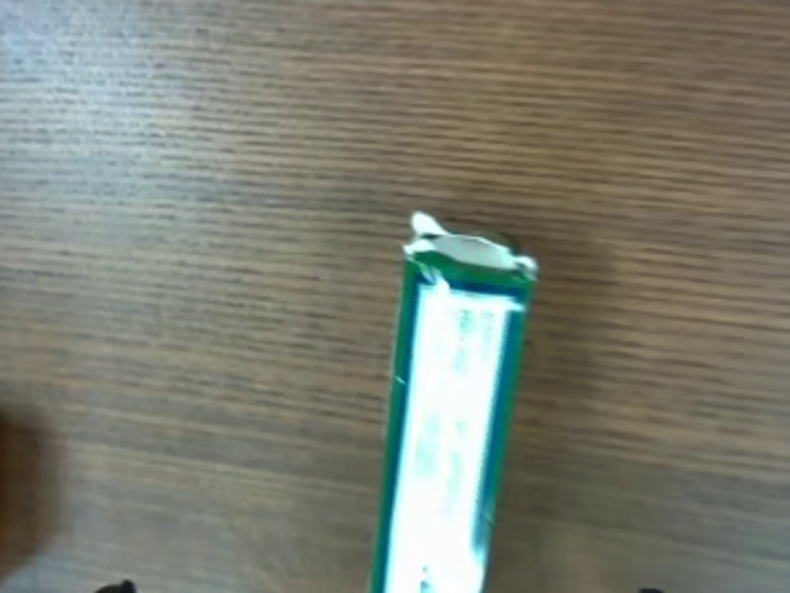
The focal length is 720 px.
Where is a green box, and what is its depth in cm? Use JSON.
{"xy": [470, 279], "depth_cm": 12.9}
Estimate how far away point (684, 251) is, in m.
0.156
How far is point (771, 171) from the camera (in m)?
0.149
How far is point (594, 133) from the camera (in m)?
0.153
